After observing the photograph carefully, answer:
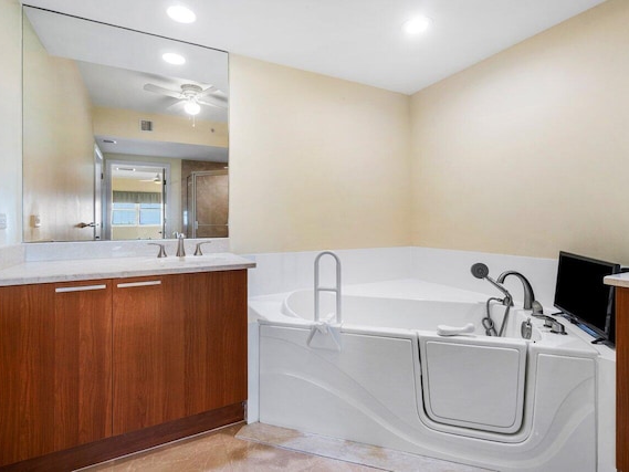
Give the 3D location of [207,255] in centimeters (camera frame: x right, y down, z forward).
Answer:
(-75, 14, 240)

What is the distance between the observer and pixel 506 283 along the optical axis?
242 cm

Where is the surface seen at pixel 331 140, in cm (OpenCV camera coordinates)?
(15, -82, 291)

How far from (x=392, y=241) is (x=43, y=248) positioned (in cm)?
262

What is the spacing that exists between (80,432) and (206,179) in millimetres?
1612

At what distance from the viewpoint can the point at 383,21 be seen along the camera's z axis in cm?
210

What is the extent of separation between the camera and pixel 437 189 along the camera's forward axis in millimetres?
3008

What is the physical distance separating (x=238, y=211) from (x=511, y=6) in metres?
2.15

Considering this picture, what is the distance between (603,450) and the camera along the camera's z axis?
1366 mm

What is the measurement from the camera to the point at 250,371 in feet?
6.70

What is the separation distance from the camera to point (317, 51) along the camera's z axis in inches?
97.6

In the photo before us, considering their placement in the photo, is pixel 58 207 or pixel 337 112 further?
pixel 337 112

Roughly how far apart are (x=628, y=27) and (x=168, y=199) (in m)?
2.90

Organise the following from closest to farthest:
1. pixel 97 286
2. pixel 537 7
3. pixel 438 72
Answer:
pixel 97 286, pixel 537 7, pixel 438 72

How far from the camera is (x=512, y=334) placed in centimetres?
210

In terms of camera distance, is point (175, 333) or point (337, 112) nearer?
point (175, 333)

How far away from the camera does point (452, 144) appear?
112 inches

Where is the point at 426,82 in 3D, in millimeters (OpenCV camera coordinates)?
(993, -1363, 2983)

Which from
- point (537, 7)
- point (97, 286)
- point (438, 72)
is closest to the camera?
point (97, 286)

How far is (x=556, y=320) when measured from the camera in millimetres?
1873

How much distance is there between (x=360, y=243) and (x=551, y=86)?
1762 millimetres

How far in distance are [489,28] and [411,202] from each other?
4.99 feet

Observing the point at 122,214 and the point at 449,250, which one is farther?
the point at 449,250
